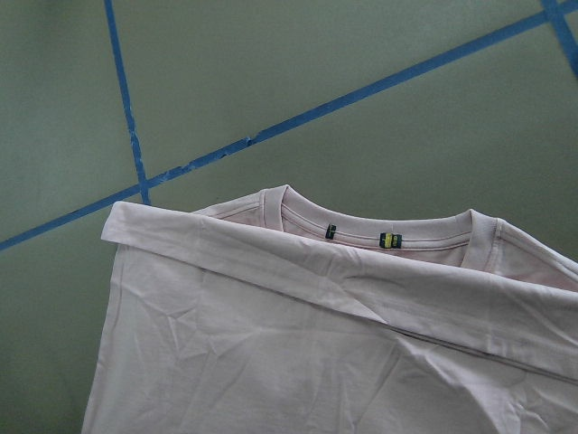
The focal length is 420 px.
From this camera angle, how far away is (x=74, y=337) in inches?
17.07

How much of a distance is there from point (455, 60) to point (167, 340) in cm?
35.5

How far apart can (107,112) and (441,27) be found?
352mm

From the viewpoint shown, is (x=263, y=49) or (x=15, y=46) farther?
(x=15, y=46)

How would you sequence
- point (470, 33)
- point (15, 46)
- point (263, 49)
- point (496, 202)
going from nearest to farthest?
point (496, 202) < point (470, 33) < point (263, 49) < point (15, 46)

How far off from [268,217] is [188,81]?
0.563 feet

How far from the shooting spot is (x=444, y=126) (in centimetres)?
33.7

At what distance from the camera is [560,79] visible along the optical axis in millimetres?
312

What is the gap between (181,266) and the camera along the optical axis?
1.316 ft

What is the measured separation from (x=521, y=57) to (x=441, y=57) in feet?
0.196

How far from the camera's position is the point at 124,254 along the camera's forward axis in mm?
425

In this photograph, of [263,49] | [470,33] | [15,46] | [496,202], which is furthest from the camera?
[15,46]

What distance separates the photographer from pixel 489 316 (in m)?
0.305

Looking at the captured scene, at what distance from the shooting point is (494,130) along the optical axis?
1.062ft

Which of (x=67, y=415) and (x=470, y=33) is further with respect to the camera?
(x=67, y=415)

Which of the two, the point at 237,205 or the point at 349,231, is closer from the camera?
the point at 349,231

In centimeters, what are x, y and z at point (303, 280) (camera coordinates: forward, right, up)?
(35.3, 1.2, -5.5)

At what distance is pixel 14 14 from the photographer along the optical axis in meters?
0.546

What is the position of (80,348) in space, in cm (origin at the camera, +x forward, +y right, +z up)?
(42.9, -21.5, -13.7)

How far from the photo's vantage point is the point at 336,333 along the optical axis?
343 millimetres

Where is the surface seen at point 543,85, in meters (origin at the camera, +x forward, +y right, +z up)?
(0.316, 0.192, 0.099)

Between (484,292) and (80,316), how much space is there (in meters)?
0.385

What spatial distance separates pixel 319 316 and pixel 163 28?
346mm
